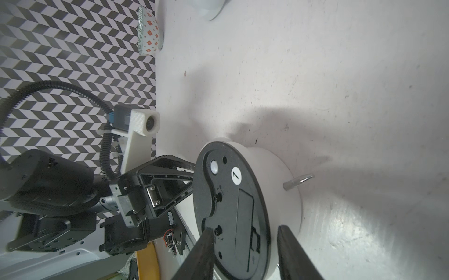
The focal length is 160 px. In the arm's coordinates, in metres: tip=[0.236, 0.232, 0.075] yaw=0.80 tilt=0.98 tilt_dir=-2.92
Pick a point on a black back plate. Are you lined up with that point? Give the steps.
Black back plate: at (231, 206)
Going straight down, the gripper lands at: (244, 231)
Gap right in the picture ≈ -0.014 m
Gap up in the picture ≈ 0.012 m
Picture right, in the arm's axes = (cos(yaw), sin(yaw)) = (cos(0.80), sin(0.80)) = (0.697, 0.717)
Picture up, in the arm's axes = (-sin(yaw), cos(yaw)) = (-0.717, 0.697)
Move = gap right * picture right + gap up * picture up = -0.014 * (0.697, 0.717) + 0.012 * (-0.717, 0.697) = (-0.018, -0.002) m
New position = tip + move = (0.236, 0.232) + (-0.018, -0.002) = (0.218, 0.230) m
Length of the move = sqrt((-0.018)^2 + (-0.002)^2) = 0.018 m
Lined up (within 0.02 m)? 0.018 < 0.02, so yes
